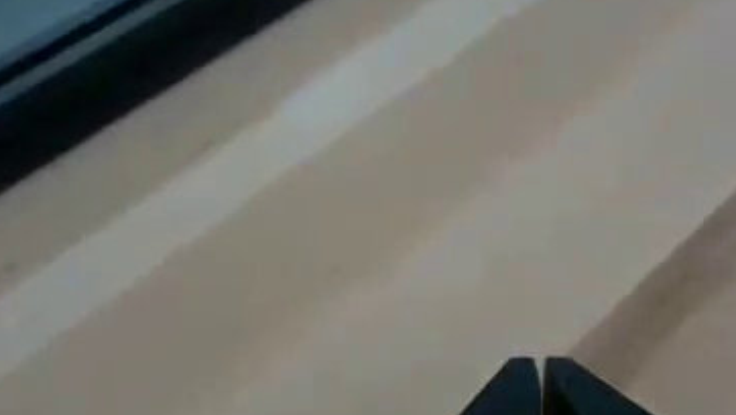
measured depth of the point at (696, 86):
18.3 cm.
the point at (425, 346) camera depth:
15.1 cm.
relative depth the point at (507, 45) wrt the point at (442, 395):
6.6 cm.
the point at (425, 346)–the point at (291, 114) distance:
8.9 cm.
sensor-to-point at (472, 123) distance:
19.1 cm.
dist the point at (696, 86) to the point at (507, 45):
5.9 cm.
